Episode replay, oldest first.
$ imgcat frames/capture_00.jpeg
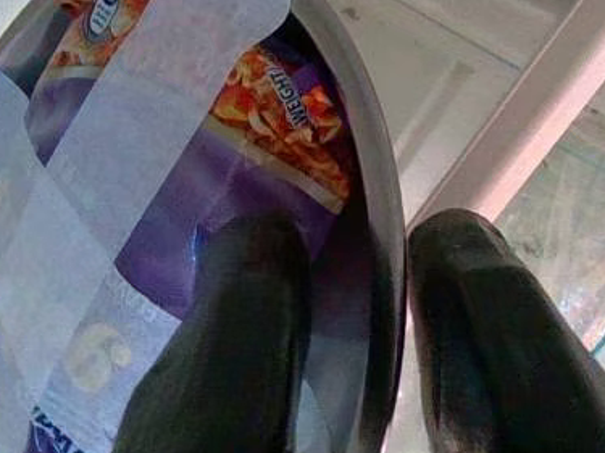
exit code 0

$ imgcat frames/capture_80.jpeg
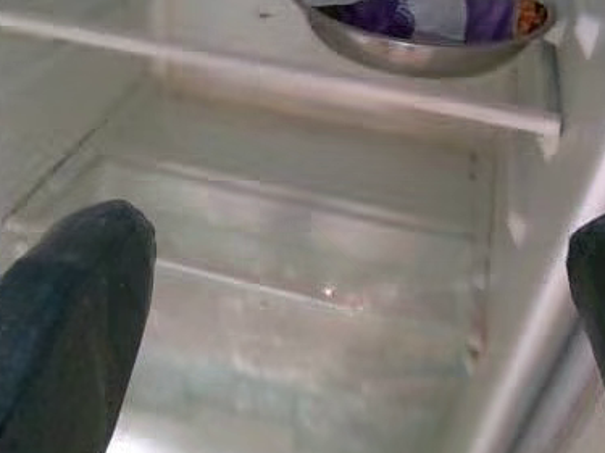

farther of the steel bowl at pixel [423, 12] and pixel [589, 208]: The steel bowl at pixel [423, 12]
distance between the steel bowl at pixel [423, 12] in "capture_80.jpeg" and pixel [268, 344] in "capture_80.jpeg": 287 mm
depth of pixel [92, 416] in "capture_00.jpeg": 123 mm
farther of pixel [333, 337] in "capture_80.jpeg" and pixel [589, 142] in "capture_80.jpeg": Pixel [333, 337] in "capture_80.jpeg"
